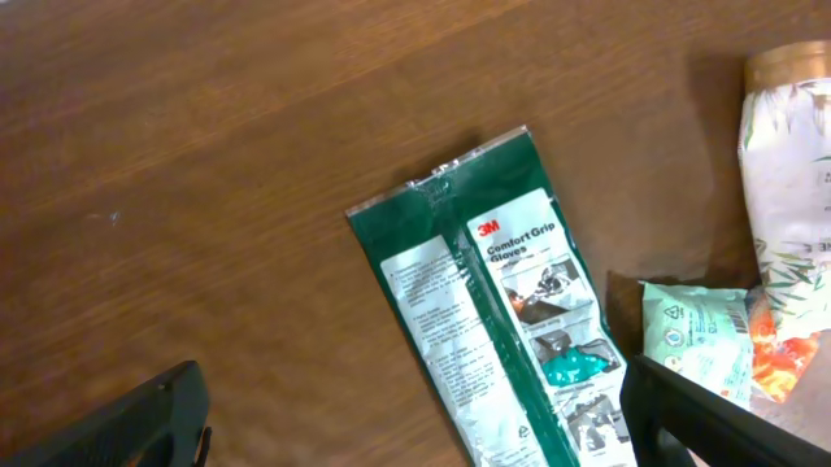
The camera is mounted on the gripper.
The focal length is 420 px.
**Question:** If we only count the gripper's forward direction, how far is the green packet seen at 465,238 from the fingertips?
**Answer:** 20 centimeters

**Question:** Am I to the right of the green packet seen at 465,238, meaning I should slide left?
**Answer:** no

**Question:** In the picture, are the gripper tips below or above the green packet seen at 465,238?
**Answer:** below

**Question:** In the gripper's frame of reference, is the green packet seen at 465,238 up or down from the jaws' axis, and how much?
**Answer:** 6 centimeters down

